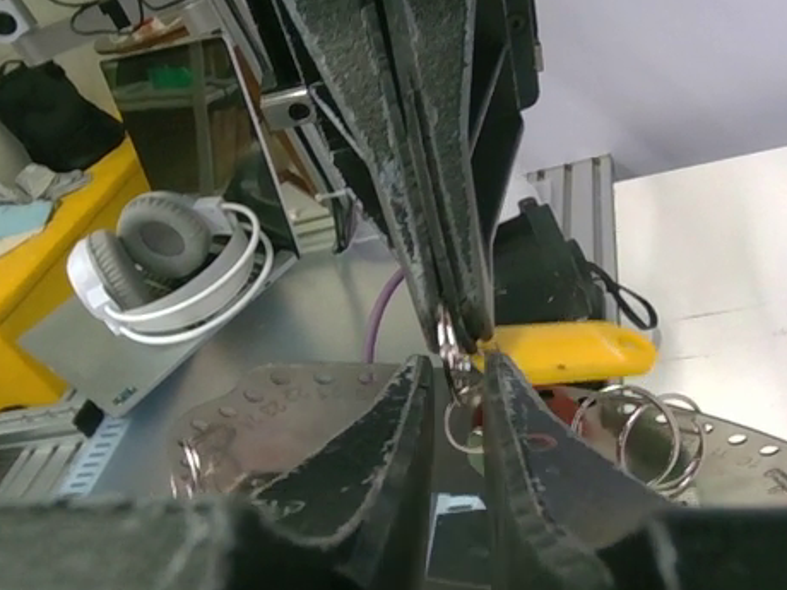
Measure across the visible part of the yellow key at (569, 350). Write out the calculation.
True span ≈ 1.4 cm
Opposite edges: (568, 322), (571, 381)
Apparent span = √((571 − 568)² + (381 − 322)²) = 59 px
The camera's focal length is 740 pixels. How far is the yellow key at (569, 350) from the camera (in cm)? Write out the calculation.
Depth = focal length × true span ÷ apparent span = 740 × 1.4 ÷ 59 = 17.6 cm
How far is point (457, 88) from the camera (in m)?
0.148
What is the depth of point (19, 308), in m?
2.127
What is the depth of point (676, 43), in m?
0.696
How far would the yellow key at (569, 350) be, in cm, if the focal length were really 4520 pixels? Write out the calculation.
Depth = focal length × true span ÷ apparent span = 4520 × 1.4 ÷ 59 = 107.3 cm
